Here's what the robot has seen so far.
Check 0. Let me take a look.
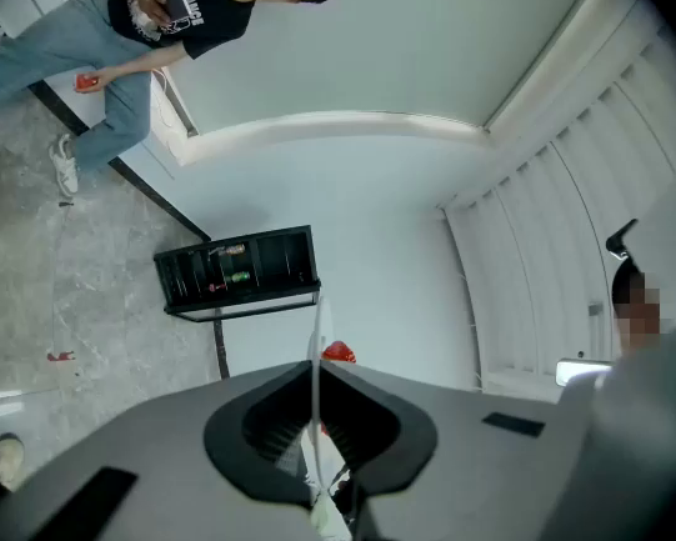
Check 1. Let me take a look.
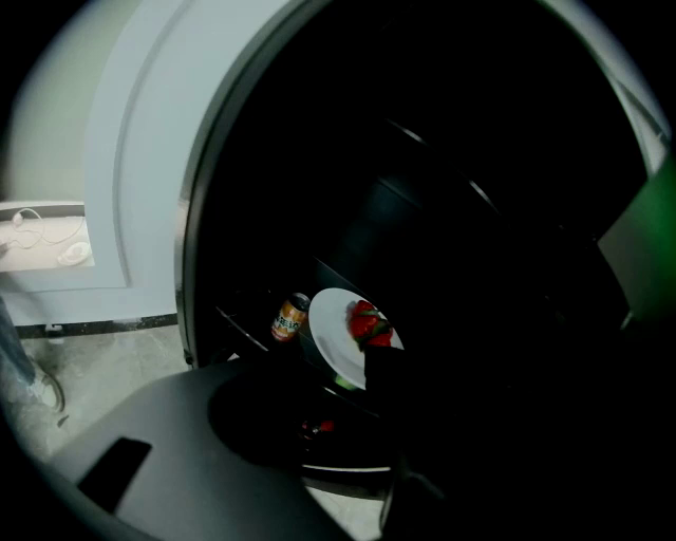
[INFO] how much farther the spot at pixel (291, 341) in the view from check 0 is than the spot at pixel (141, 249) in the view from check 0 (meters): 0.8
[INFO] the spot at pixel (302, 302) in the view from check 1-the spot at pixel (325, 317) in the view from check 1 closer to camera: spot at pixel (325, 317) in the view from check 1
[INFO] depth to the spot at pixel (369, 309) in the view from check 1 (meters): 0.2
